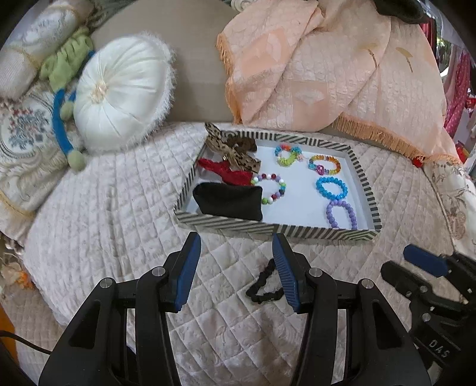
The red bow stays put; if you carried the white round cushion at x=124, y=85 there, would you move it right or left across the image?
=> right
Which side of the image would the black pouch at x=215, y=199 move toward on its way to the white round cushion at x=124, y=85, the left or the right?
=> left
Relative to the photo, should the red bow be pushed down or up so it arrives at the white round cushion at x=124, y=85?
=> up
Is the black pouch narrow enough to be grasped by fingers that can open only to 10 cm? (yes/no)
=> yes
On screen, is the white round cushion at x=124, y=85 positioned down or up compared with the black pouch?
=> up
